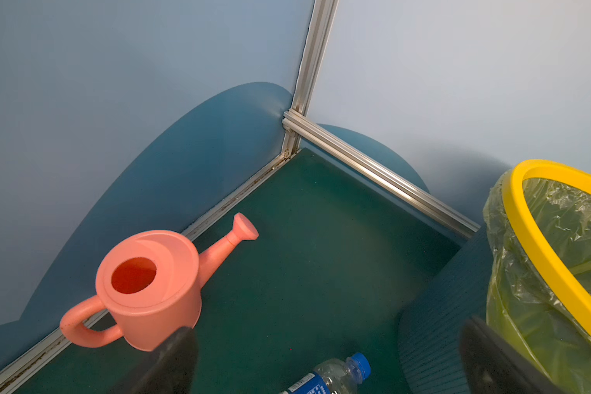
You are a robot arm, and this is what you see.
Camera view: the pink watering can left or right of the gripper? left
Robot: what's my move to the blue-capped bottle in my own frame, on all axes? 1.6 cm to the right, 26.2 cm down and 13.4 cm forward
